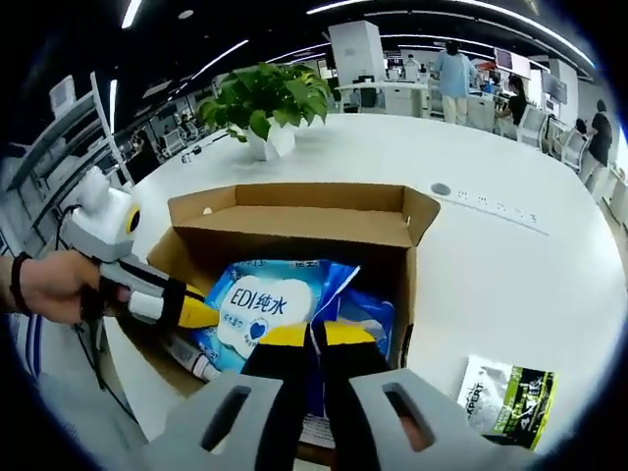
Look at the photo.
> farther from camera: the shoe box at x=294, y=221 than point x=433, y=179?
No.
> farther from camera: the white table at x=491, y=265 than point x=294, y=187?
No.
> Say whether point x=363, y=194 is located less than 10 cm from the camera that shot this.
No.
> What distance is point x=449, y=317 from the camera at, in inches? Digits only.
6.7
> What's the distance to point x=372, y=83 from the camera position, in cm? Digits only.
264.9
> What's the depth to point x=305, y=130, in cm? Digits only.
78.1
